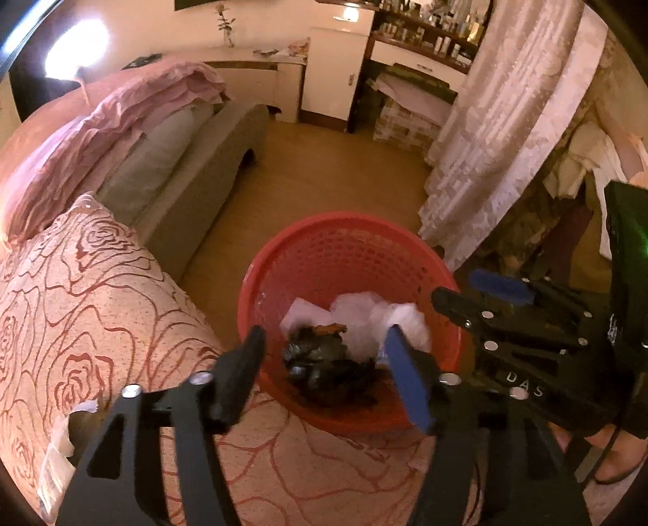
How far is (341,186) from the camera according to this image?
1.051 metres

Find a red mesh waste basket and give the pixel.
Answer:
[348, 243]

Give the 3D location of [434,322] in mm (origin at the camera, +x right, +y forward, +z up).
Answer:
(117, 240, -55)

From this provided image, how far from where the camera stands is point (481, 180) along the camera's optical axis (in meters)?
0.575

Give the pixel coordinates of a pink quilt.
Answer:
(101,134)

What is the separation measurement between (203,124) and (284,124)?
67.1 centimetres

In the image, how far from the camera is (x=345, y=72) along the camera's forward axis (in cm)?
96.5

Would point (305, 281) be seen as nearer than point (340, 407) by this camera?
No

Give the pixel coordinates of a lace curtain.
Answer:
(486,142)

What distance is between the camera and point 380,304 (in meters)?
0.258

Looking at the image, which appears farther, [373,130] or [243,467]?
[373,130]

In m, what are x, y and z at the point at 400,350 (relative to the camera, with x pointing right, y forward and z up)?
(0.033, 0.099, -0.035)

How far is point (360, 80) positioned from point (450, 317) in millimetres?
1372

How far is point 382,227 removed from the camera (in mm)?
254

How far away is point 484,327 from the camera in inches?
4.34

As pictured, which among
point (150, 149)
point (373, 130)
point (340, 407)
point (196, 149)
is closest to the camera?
point (340, 407)

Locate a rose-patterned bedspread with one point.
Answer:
(81, 324)

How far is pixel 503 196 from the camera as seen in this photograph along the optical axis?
0.516 m

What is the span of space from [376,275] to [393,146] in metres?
1.284

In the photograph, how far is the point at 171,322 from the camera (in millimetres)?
136

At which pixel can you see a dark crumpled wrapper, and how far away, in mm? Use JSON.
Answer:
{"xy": [320, 360], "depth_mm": 196}

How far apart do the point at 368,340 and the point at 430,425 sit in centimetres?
17.4
